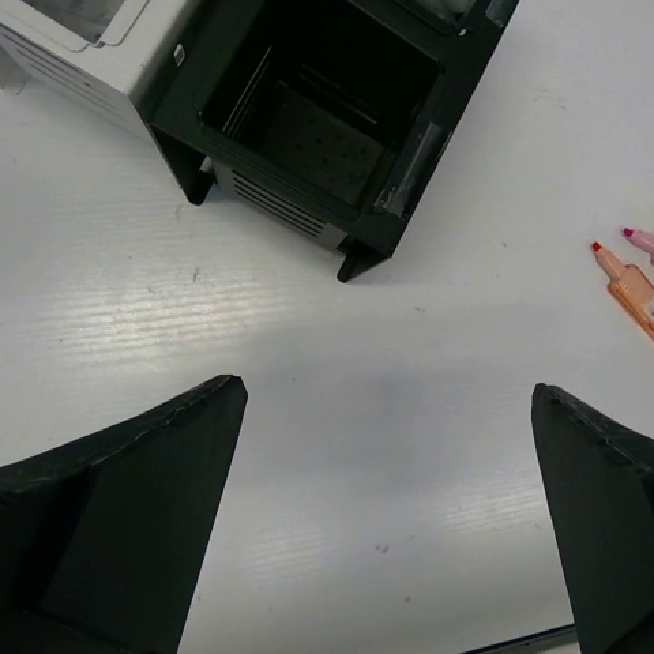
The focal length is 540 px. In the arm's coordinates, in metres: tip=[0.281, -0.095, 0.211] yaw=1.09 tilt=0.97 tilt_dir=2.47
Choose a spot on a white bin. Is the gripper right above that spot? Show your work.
White bin: at (66, 48)
Going straight down, the gripper lands at: (311, 374)
Error right in the picture: about -0.104 m
Error up in the picture: about 0.120 m
Picture right, in the arm's axes = (cos(yaw), sin(yaw)) = (cos(1.09), sin(1.09)) = (0.462, 0.887)
Picture up, in the arm's axes = (-sin(yaw), cos(yaw)) = (-0.887, 0.462)
Move = error right * picture right + error up * picture up = -0.104 * (0.462, 0.887) + 0.120 * (-0.887, 0.462) = (-0.154, -0.037) m
Target = tip + move = (0.281, -0.095) + (-0.154, -0.037) = (0.127, -0.132) m
Length of the move = sqrt((-0.154)^2 + (-0.037)^2) = 0.158 m
Lined up (within 0.02 m)? 0.158 >= 0.02, so no
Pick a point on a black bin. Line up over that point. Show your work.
Black bin: at (318, 130)
Going straight down, the gripper lands at: (311, 374)
Error right in the picture: about -0.003 m
Error up in the picture: about 0.148 m
Picture right, in the arm's axes = (cos(yaw), sin(yaw)) = (cos(1.09), sin(1.09)) = (0.462, 0.887)
Picture up, in the arm's axes = (-sin(yaw), cos(yaw)) = (-0.887, 0.462)
Move = error right * picture right + error up * picture up = -0.003 * (0.462, 0.887) + 0.148 * (-0.887, 0.462) = (-0.133, 0.066) m
Target = tip + move = (0.281, -0.095) + (-0.133, 0.066) = (0.148, -0.029) m
Length of the move = sqrt((-0.133)^2 + 0.066^2) = 0.148 m
Lined up already (within 0.02 m)? 0.148 >= 0.02, so no
